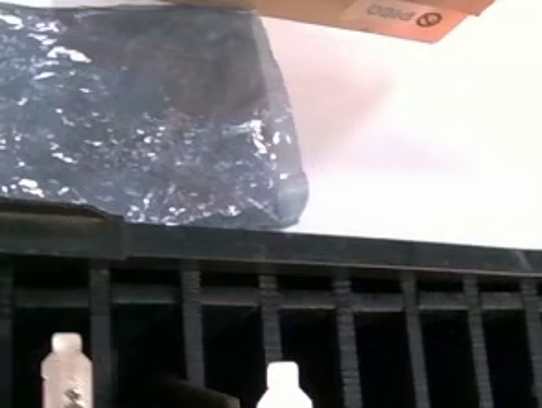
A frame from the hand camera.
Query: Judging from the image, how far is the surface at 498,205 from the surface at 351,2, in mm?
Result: about 197 millimeters
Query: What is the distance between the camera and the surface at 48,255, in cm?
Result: about 27 centimeters
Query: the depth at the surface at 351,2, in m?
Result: about 0.54 meters
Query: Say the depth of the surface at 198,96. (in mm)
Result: about 481 millimeters
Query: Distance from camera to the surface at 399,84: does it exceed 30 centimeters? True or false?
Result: true
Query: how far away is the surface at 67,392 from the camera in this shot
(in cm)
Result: about 26 centimeters
